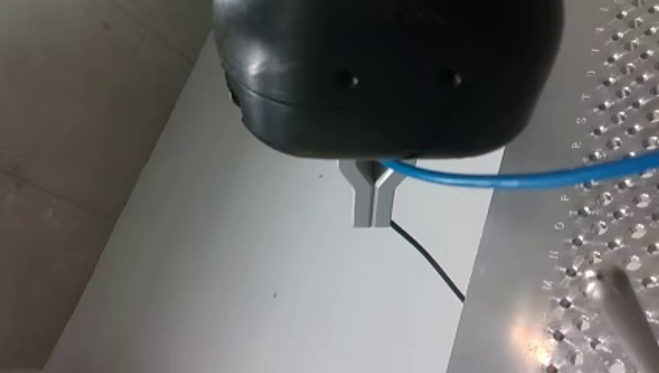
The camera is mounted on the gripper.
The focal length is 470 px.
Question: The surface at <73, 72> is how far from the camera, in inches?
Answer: 82.6

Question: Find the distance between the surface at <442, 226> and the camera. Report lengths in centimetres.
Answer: 119.1

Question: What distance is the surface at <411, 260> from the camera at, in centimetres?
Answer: 120.1

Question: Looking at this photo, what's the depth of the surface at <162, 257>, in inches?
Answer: 74.9

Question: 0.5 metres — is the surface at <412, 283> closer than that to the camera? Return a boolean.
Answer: false

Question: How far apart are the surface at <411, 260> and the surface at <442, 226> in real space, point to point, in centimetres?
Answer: 11.7

